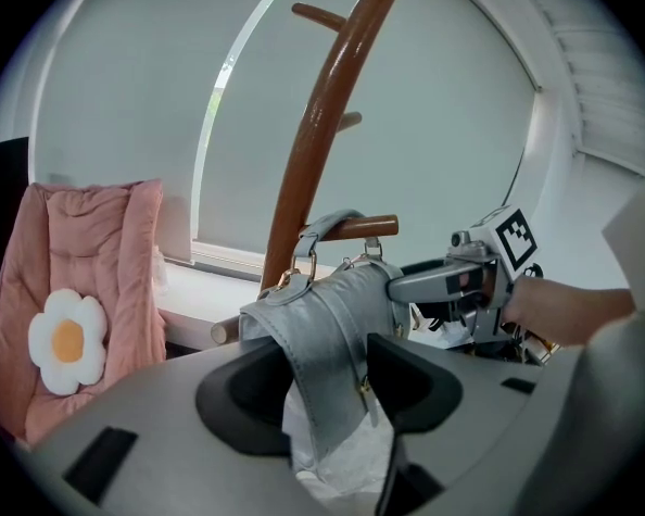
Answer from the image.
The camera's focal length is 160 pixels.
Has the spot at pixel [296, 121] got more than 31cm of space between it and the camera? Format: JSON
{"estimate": true}
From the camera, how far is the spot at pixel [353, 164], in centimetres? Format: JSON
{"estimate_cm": 55.9}
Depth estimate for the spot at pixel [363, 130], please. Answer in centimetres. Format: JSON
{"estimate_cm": 49.9}
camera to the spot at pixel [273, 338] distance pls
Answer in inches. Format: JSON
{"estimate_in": 2.8}
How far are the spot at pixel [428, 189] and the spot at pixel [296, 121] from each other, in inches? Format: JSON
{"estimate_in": 25.1}
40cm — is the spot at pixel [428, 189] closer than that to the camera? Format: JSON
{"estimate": false}
